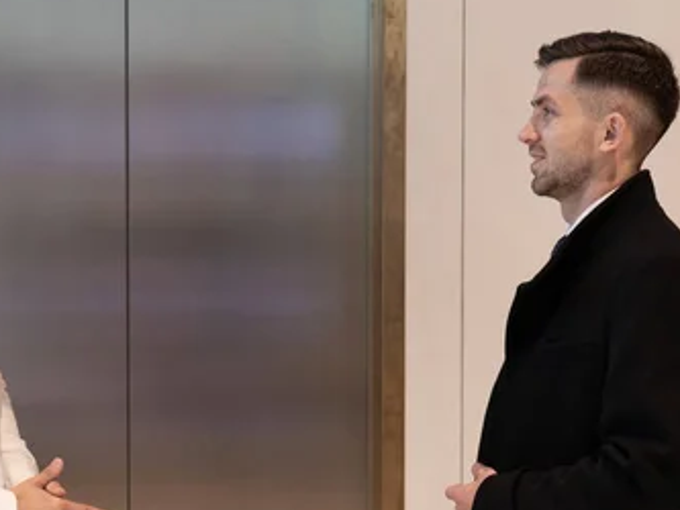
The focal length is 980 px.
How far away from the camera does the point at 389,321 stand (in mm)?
2610

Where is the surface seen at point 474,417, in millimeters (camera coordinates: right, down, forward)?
(356, 432, 2623)

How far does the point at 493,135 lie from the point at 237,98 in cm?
71

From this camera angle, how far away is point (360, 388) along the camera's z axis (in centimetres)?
278

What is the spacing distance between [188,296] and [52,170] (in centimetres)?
53

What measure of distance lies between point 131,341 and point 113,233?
12.2 inches

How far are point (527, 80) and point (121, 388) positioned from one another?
1.39 m

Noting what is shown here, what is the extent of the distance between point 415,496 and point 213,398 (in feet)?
2.03

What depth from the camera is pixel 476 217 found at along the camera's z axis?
2628 mm

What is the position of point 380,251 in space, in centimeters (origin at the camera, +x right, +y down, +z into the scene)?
(11, -1, 267)

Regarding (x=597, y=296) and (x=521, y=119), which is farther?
(x=521, y=119)

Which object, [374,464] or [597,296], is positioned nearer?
[597,296]

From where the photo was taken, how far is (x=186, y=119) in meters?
2.74

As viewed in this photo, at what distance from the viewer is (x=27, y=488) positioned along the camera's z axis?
1598 mm

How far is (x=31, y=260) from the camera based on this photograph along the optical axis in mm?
2702

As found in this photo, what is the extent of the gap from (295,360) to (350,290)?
25 cm

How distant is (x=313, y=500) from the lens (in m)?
2.77

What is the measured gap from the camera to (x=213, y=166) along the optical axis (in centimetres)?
274

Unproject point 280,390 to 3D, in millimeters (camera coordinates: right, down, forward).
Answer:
(-168, 385, 2758)

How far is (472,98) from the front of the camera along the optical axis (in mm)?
2625
